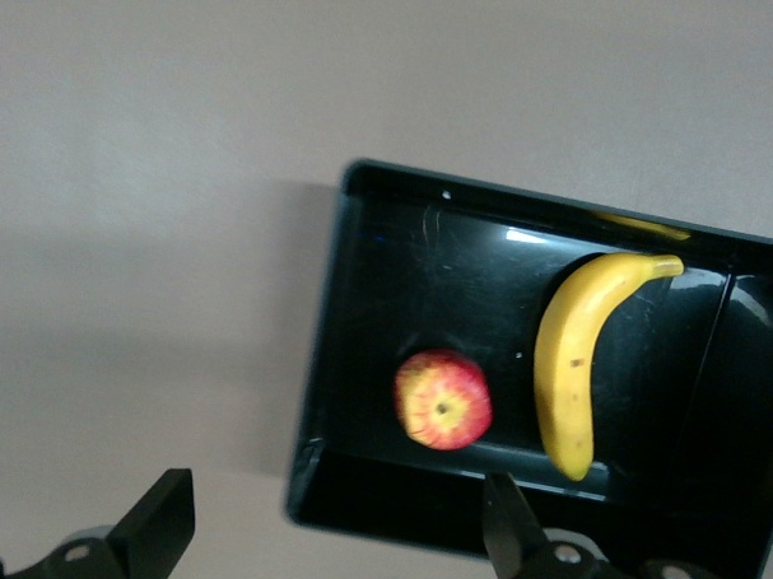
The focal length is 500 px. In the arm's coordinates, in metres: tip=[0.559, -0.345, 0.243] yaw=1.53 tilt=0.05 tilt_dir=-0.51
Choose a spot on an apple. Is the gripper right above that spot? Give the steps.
Apple: pixel (439, 387)
Spot straight below the gripper: (363, 347)
Error right in the image ≈ 0.056 m
Error up in the image ≈ -0.016 m
Image right, in the arm's axes = (cos(yaw), sin(yaw)) = (cos(1.53), sin(1.53)) = (0.041, 0.999)
Image up, in the arm's axes = (-sin(yaw), cos(yaw)) = (-0.999, 0.041)
Move = error right × image right + error up × image up = 0.056 × (0.041, 0.999) + (-0.016) × (-0.999, 0.041) = (0.018, 0.055) m
Goal = tip + move = (0.559, -0.345) + (0.018, 0.055) = (0.577, -0.290) m
Length of the move = √(0.018² + 0.055²) = 0.058 m
Lined up (within 0.02 m)? 0.058 ≥ 0.02, so no
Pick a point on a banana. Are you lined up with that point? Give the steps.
Banana: pixel (576, 314)
Spot straight below the gripper: (363, 347)
Error right in the image ≈ 0.157 m
Error up in the image ≈ 0.030 m
Image right, in the arm's axes = (cos(yaw), sin(yaw)) = (cos(1.53), sin(1.53)) = (0.041, 0.999)
Image up, in the arm's axes = (-sin(yaw), cos(yaw)) = (-0.999, 0.041)
Move = error right × image right + error up × image up = 0.157 × (0.041, 0.999) + 0.030 × (-0.999, 0.041) = (-0.024, 0.158) m
Goal = tip + move = (0.559, -0.345) + (-0.024, 0.158) = (0.535, -0.187) m
Length of the move = √((-0.024)² + 0.158²) = 0.160 m
Lined up (within 0.02 m)? 0.160 ≥ 0.02, so no
